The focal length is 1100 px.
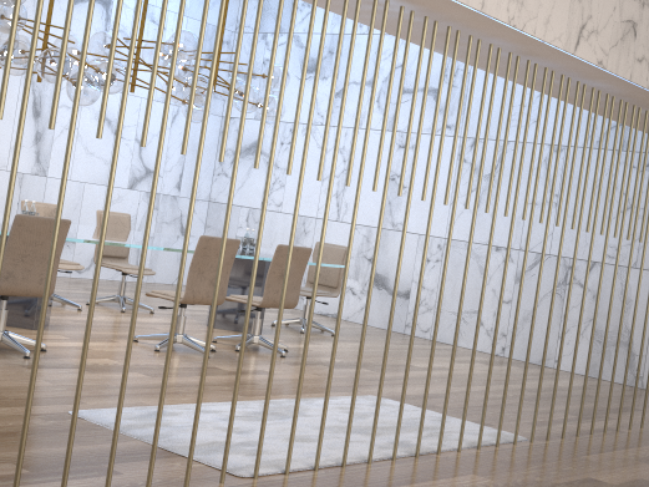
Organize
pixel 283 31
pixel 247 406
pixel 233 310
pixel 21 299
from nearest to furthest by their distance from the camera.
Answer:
pixel 247 406, pixel 21 299, pixel 233 310, pixel 283 31

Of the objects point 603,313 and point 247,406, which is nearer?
point 247,406

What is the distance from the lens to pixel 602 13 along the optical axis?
7.04 metres

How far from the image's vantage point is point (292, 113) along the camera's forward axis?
15.2 metres

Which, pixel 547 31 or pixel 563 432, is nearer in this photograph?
pixel 547 31

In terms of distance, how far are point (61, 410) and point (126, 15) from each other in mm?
9117

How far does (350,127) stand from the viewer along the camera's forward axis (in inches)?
575

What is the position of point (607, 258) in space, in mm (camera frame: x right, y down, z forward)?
(3079, 154, 12380)

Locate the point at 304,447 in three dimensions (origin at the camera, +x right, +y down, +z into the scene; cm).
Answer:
(-11, 112, 616)

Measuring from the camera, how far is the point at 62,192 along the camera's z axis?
4.18 metres

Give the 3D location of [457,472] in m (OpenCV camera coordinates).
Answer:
(0.73, 1.27, 6.30)

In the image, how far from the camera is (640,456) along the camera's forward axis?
25.7 feet

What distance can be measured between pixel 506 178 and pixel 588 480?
269 inches

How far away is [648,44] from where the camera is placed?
301 inches

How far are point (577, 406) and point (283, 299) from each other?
5209 mm

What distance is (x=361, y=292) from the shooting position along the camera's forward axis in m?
14.3

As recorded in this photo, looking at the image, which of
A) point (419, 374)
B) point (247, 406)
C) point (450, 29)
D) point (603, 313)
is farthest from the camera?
point (603, 313)

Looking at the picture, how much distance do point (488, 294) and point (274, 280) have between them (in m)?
4.16

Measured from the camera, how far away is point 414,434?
23.4 ft

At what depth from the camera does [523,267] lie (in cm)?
725

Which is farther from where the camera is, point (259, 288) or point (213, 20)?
point (213, 20)

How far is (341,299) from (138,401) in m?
1.75

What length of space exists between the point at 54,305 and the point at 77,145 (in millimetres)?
3618
